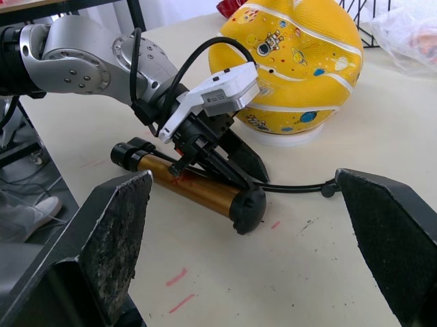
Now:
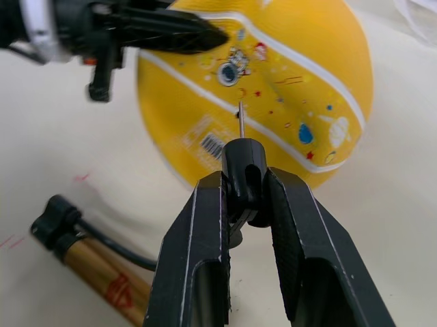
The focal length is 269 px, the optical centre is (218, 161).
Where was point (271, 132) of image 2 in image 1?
[291, 76]
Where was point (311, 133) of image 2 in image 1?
[317, 69]
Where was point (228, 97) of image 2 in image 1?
[263, 62]
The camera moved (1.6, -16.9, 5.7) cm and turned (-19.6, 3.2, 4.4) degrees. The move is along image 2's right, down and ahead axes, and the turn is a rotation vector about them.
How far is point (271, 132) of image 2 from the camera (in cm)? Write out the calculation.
Match in image 1: (291, 76)
Lens distortion: small
With the camera's turn undone = (291, 76) rotated by (19.6, -3.2, -4.4) degrees = (276, -47)
Shift in y = -47 - 132 = -179 px
Pixels from centre = -47 - 161 = -208 px
Depth = (focal length · move down - pixels from centre · move ahead) / shift = (269 · (-16.9) - (-208) · 5.7) / (-179) = (-4546.1 - (-1185.6)) / (-179) = -3360.5 / (-179) = 18.8 cm
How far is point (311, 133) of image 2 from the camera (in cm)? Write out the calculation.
Match in image 1: (317, 69)
Lens distortion: small
With the camera's turn undone = (317, 69) rotated by (19.6, -3.2, -4.4) degrees = (306, -58)
Shift in y = -58 - 133 = -191 px
Pixels from centre = -58 - 161 = -219 px
Depth = (focal length · move down - pixels from centre · move ahead) / shift = (269 · (-16.9) - (-219) · 5.7) / (-191) = (-4546.1 - (-1248.3)) / (-191) = -3297.8 / (-191) = 17.3 cm
